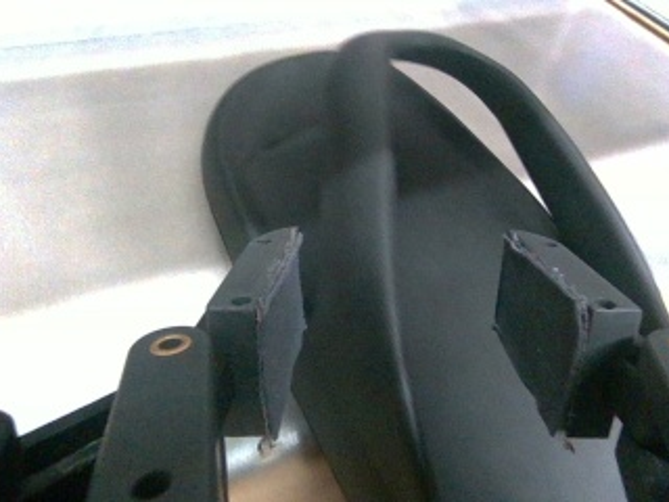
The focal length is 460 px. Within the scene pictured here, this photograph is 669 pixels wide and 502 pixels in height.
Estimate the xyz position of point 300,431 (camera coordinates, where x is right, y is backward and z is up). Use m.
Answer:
(-0.010, -0.129, -0.051)

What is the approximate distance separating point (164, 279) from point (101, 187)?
5.8 cm

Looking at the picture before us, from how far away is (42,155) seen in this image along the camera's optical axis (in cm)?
20.7

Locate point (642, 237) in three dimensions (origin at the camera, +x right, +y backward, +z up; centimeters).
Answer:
(13.7, -19.3, 0.6)

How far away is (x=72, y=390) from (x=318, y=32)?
242 millimetres

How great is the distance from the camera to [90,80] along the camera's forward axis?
0.24 metres

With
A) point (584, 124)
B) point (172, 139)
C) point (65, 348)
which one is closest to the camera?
point (65, 348)

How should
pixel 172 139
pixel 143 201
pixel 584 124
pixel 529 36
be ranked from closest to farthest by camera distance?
pixel 143 201 → pixel 172 139 → pixel 584 124 → pixel 529 36

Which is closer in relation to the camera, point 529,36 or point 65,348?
point 65,348

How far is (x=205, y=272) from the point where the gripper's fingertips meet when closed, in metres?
0.09

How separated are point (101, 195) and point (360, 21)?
0.20 meters

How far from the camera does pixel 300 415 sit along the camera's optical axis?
134 mm

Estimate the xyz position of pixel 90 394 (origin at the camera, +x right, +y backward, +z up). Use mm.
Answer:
(-75, -143, -44)

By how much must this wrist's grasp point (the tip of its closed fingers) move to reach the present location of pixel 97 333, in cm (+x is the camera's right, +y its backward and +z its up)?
(-9.5, -4.3, -2.0)

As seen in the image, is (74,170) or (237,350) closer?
(237,350)

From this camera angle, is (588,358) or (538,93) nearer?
(588,358)

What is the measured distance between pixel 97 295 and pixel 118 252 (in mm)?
20

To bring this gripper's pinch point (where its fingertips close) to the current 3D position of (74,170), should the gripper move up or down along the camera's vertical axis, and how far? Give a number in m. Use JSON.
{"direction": "up", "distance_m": 0.043}

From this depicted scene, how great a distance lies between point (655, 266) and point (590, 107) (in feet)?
0.38

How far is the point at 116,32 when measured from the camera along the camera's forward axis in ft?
0.90

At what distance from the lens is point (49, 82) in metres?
0.24

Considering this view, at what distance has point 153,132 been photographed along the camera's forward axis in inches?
8.64

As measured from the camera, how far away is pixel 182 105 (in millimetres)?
234

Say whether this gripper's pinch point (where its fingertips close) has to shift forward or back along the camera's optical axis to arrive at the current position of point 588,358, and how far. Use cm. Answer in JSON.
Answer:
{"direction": "back", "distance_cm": 4.1}

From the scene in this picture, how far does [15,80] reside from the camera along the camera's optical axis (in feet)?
0.79

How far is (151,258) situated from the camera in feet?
0.57

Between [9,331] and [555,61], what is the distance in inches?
12.45
